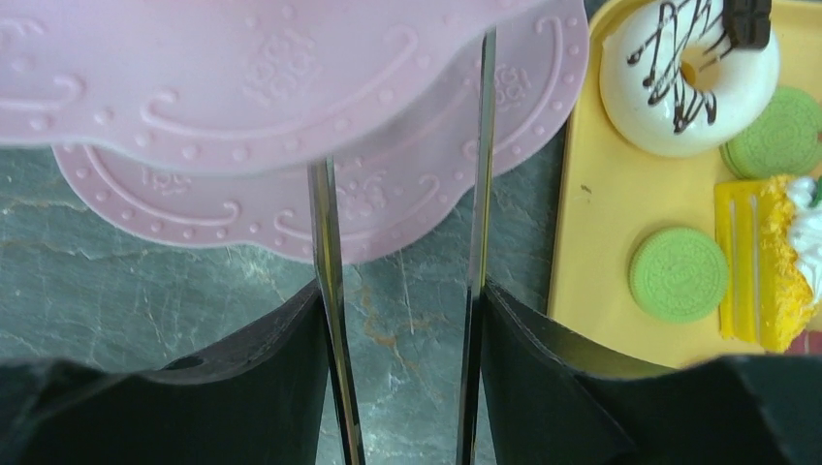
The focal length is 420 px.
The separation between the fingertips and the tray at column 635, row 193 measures 12 cm.
